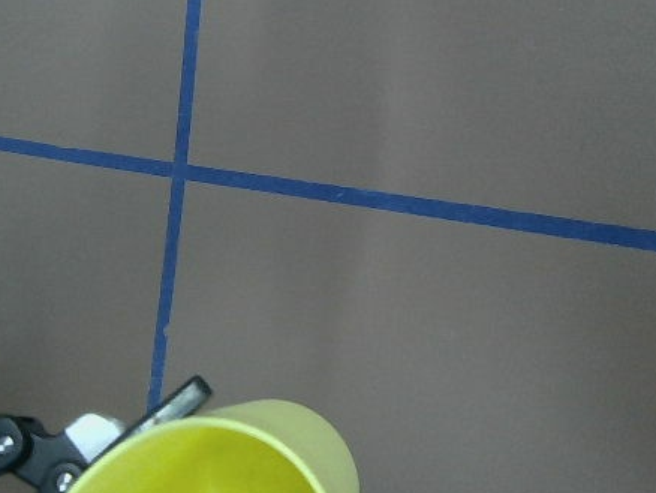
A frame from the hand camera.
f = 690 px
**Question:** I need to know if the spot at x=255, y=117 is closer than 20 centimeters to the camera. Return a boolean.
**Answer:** False

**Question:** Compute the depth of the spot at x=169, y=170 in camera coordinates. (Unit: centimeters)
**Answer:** 43.6

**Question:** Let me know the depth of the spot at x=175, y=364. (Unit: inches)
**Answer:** 17.5

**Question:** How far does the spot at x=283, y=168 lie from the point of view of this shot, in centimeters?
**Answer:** 40.7

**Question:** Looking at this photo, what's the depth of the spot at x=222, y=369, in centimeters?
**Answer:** 43.3

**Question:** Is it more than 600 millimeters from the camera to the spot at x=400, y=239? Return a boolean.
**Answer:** False

